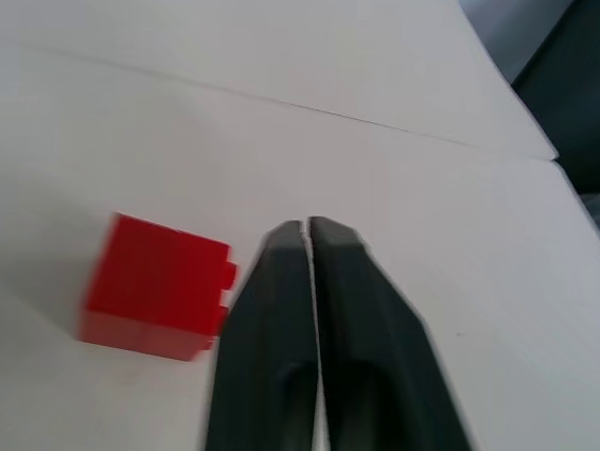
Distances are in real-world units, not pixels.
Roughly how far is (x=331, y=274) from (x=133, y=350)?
0.321 feet

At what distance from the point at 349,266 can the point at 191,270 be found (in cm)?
7.0

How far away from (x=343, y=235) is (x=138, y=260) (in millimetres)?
71

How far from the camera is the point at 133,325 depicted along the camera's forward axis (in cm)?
11.9

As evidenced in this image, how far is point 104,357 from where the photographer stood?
137 mm

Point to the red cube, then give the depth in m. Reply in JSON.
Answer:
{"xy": [158, 288], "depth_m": 0.122}

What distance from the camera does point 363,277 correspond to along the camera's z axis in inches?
2.78

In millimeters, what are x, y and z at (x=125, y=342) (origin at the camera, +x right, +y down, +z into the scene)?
(-57, 38, 134)

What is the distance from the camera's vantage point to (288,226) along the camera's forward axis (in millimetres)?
87

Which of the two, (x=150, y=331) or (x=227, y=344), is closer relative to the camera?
(x=227, y=344)

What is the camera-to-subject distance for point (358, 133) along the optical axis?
0.28 meters

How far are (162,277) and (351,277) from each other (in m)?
0.07

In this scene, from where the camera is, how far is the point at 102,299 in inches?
4.52

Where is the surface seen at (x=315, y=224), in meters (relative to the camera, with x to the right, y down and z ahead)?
(0.003, 0.000, 0.086)

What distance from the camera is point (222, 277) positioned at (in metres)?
0.13

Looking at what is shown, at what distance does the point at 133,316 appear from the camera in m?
0.12
